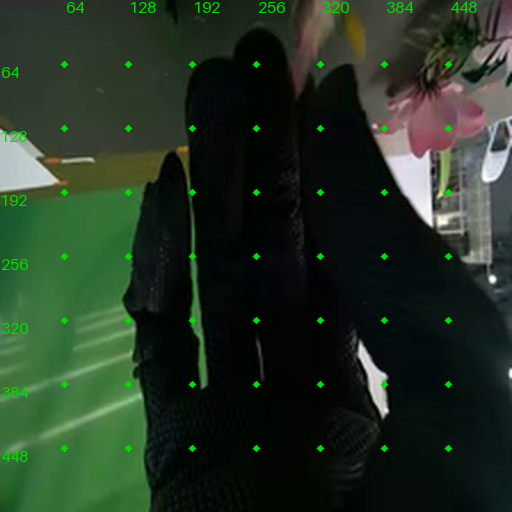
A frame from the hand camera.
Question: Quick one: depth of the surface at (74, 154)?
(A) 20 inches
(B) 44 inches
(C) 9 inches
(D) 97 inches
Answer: (C) 9 inches

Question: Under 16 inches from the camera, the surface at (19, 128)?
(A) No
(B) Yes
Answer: (B) Yes

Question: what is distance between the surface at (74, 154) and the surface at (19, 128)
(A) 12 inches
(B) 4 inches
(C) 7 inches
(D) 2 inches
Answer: (D) 2 inches

